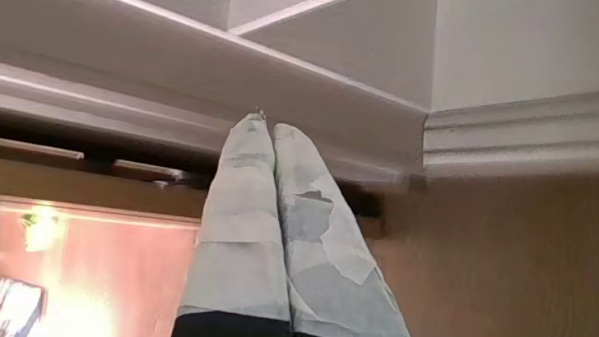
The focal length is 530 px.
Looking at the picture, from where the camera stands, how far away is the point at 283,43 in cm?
70.4

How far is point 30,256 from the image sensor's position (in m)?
2.435

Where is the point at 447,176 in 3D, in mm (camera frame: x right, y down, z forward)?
(246, 14, 952)

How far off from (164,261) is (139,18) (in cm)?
118.5

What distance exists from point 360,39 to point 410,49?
0.123 m

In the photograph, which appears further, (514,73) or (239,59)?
(514,73)

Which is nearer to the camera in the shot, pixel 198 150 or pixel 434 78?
pixel 198 150

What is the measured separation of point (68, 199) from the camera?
0.646 meters

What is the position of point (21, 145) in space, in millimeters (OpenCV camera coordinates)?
(-357, -30, 640)

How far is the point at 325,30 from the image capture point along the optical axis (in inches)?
29.94

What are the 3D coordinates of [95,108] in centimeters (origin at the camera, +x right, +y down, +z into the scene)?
(-22.9, -6.7, 57.0)

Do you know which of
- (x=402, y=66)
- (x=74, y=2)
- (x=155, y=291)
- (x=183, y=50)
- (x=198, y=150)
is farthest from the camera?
(x=155, y=291)

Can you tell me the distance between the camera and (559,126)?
819 mm

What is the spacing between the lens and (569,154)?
2.632 feet

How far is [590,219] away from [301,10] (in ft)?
1.814

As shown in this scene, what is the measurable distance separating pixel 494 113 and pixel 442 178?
0.536 ft

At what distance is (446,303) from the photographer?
96.2 cm

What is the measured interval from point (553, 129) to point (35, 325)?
2.227m

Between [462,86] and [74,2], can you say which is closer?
[74,2]

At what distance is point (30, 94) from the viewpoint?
52.9 centimetres

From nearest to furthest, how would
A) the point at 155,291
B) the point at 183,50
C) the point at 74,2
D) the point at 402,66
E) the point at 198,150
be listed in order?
the point at 74,2
the point at 183,50
the point at 198,150
the point at 402,66
the point at 155,291

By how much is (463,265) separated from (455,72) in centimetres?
32.6

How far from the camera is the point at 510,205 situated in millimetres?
919
